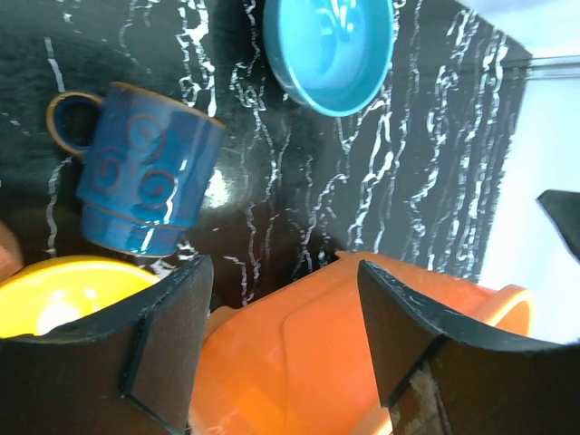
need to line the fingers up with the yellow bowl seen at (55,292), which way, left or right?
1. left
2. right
1
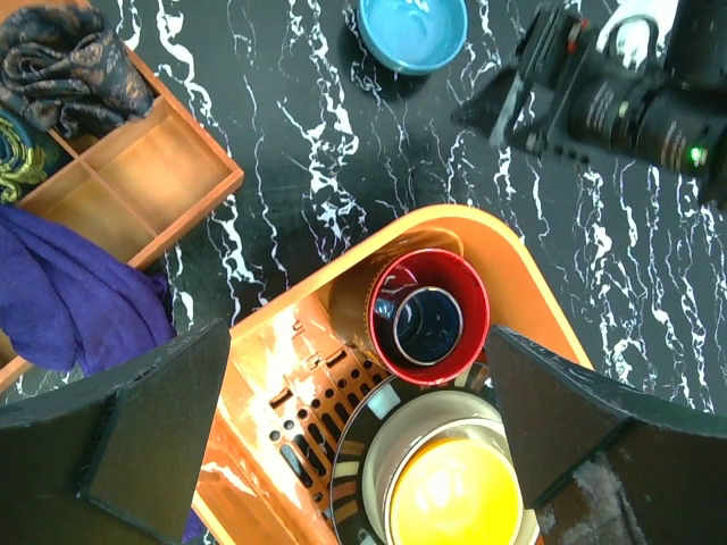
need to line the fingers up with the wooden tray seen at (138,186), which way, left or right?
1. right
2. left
2
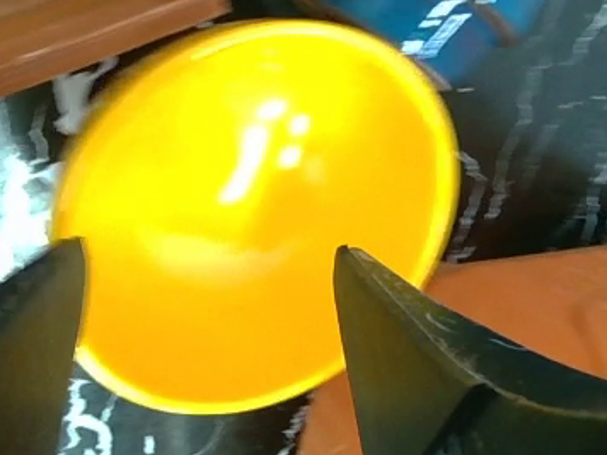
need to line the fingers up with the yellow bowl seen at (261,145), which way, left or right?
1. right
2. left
1
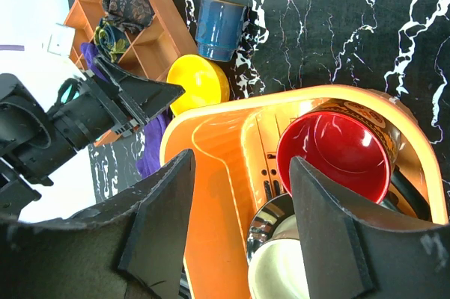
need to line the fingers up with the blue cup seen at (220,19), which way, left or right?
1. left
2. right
1
